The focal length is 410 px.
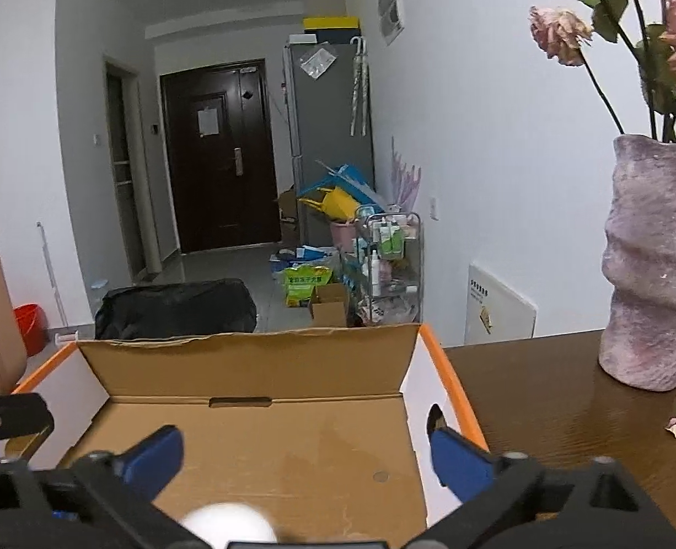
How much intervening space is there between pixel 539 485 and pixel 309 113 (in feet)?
9.32

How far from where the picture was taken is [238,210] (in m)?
4.53

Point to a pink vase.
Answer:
[661,268]

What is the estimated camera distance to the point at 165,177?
4.18m

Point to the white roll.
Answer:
[231, 524]

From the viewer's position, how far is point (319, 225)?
9.182 feet

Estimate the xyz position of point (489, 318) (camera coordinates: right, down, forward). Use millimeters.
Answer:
(464, 124, 1190)

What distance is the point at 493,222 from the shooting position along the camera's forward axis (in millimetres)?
1166

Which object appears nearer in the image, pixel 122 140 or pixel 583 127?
pixel 583 127

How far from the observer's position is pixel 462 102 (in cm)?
126.6

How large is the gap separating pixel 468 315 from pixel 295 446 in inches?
45.83

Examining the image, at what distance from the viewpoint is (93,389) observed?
1.081 ft

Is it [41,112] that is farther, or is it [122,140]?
[122,140]

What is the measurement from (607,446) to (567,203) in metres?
0.67

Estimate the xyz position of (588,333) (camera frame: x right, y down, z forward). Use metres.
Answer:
(0.321, 0.063, 0.450)

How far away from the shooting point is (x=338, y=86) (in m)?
2.63

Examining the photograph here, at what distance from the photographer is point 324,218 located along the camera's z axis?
2.75 metres

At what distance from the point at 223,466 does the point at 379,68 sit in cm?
251.0

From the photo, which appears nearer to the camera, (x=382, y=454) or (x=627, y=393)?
(x=382, y=454)
